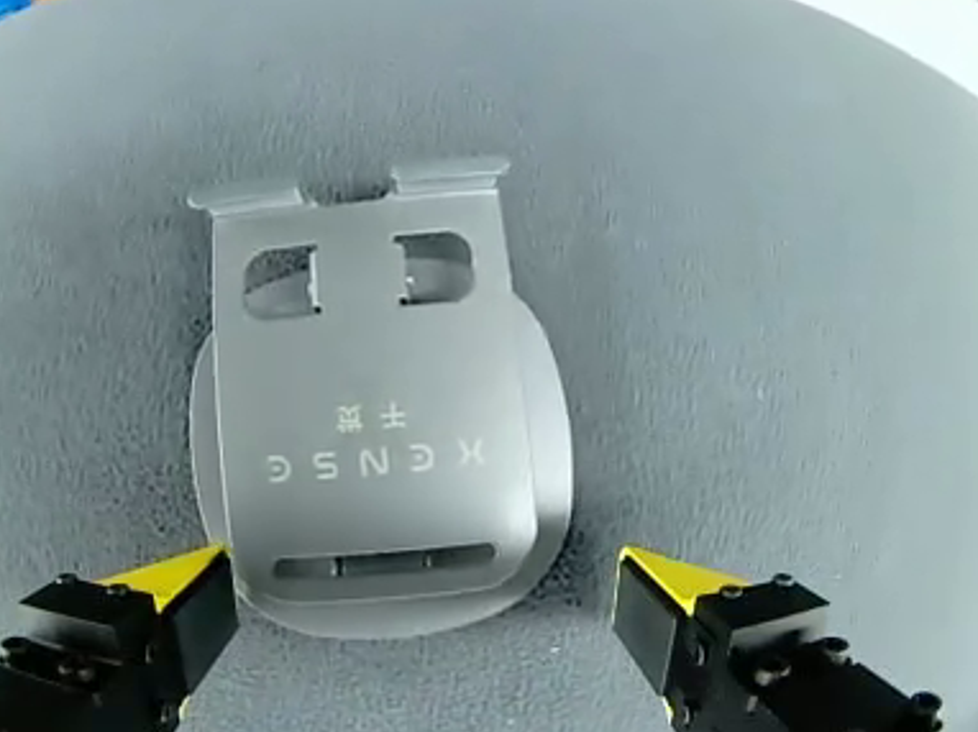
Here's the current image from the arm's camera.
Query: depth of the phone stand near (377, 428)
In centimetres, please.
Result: 9.8 centimetres
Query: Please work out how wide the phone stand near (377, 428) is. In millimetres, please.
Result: 82 millimetres
